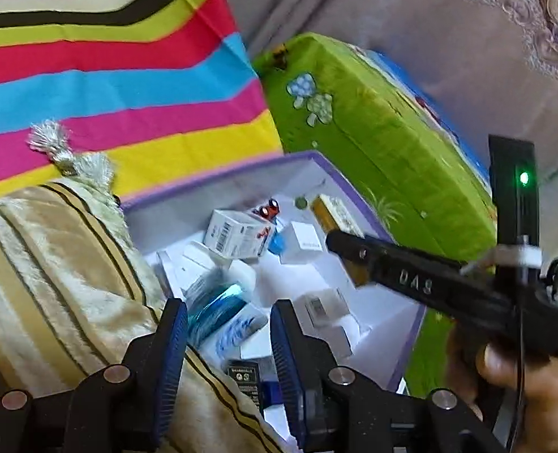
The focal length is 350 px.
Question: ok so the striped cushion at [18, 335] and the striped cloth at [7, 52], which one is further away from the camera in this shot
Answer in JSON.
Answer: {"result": "striped cloth"}

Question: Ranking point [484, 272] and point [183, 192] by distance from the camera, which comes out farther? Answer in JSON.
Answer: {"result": "point [183, 192]"}

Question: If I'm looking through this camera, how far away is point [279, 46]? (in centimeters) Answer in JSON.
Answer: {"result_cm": 55.7}

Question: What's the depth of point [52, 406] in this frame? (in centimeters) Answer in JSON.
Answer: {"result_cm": 6.2}

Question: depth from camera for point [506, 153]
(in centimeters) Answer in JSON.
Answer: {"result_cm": 15.0}

